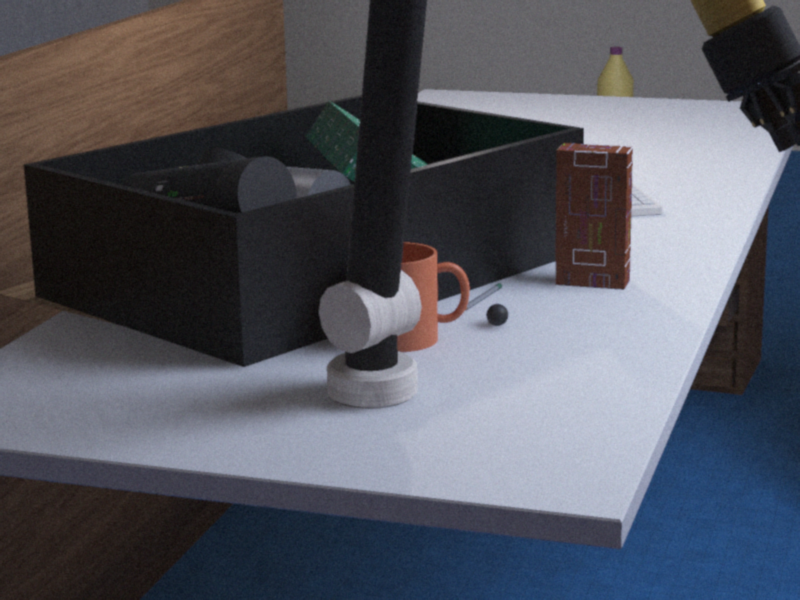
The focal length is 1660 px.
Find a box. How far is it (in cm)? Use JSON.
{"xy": [593, 215], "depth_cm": 204.9}
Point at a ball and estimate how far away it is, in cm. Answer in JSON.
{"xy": [497, 314], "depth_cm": 192.6}
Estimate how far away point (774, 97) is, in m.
1.316
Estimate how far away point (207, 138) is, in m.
2.222
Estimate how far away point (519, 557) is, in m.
3.147
